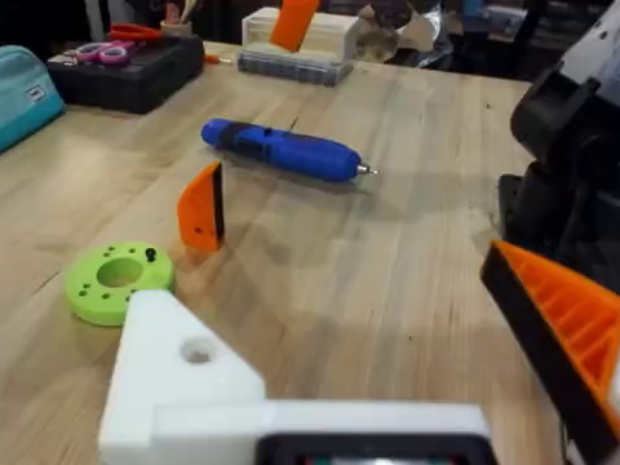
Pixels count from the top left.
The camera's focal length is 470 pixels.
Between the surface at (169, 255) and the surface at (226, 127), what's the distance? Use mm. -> 215
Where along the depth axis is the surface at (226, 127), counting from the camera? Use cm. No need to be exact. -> 58
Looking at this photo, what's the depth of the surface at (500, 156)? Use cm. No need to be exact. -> 65
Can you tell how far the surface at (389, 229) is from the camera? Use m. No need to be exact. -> 0.49
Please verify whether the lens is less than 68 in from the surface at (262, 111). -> Yes
